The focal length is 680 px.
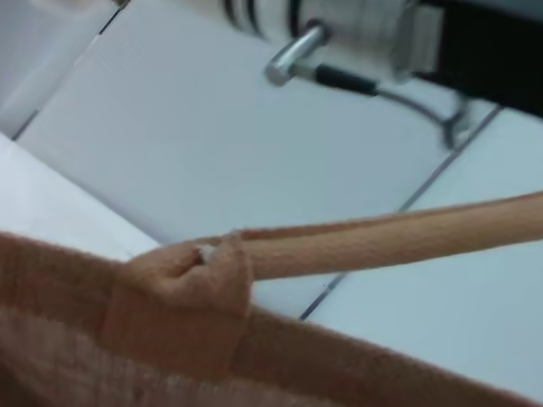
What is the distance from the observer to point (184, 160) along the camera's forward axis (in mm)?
774

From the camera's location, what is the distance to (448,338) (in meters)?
0.690

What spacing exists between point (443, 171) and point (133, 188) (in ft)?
1.185

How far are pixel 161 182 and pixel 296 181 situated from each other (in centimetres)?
15.5

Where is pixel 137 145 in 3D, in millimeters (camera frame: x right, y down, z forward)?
(-150, -64, 762)

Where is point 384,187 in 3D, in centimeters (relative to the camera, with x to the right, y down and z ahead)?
(13.6, -2.0, 81.2)

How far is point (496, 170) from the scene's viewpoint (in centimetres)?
73.8

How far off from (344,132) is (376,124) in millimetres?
39

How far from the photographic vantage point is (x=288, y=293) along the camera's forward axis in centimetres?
83.5

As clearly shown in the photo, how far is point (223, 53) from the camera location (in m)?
0.736

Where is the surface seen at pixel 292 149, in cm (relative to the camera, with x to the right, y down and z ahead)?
(2.5, -6.3, 78.1)

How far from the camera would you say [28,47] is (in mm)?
741

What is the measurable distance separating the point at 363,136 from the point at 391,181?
6.8cm

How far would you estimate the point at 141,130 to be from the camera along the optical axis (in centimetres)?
75.7

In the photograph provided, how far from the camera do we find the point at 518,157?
722 millimetres

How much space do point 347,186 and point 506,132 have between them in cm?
18.9

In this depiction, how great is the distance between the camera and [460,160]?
78.5cm

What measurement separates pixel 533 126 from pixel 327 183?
23.7cm
